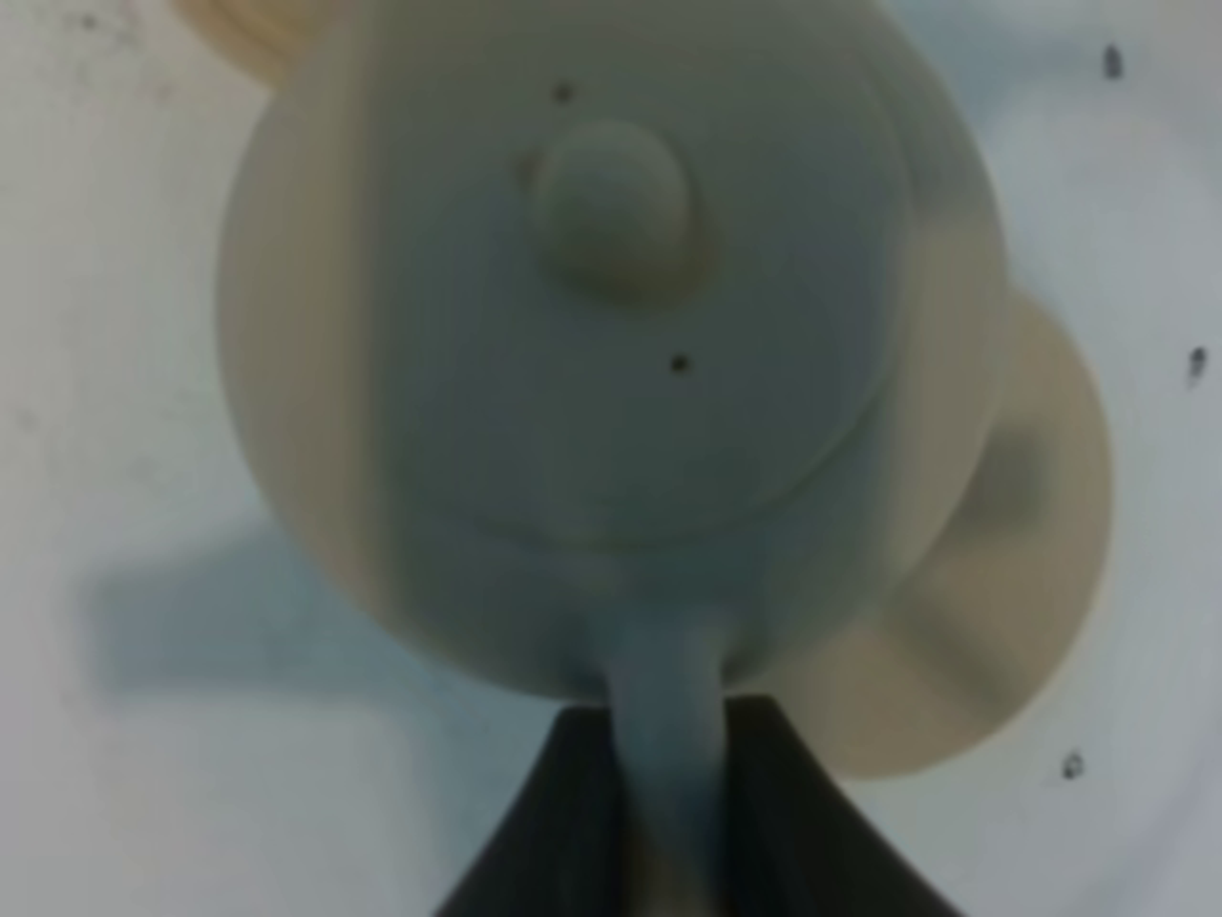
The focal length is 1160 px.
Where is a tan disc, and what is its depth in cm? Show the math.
Position in the image: (965, 644)
Endpoints: (841, 772), (1097, 397)
Size in pixels = sqrt((1097 - 841)**2 + (772 - 397)**2) = 454 px
Real size ~ 10.3 cm
Distance from the camera = focal length * real size / size in pixels = 1160 * 10.3 / 454 = 26.3 cm
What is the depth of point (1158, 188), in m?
0.28
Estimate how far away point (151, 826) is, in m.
0.20
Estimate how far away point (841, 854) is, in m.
0.09
